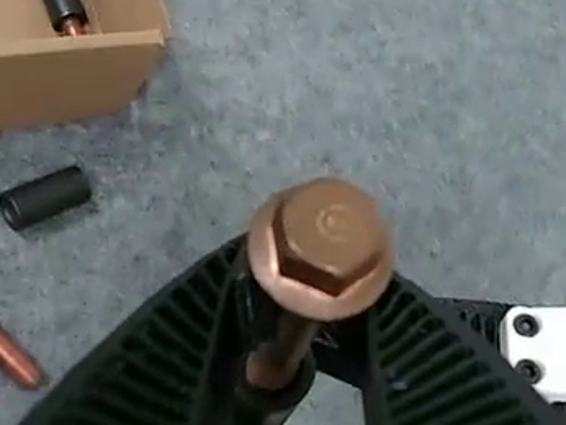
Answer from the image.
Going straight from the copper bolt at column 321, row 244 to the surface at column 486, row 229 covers 402 mm.
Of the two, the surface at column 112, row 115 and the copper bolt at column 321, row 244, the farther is the surface at column 112, row 115.
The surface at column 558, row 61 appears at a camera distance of 620 mm.
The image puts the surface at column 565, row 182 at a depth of 541 mm.
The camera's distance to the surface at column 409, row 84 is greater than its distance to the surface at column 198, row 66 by 73 mm.
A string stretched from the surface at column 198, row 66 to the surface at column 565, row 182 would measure 283 mm.
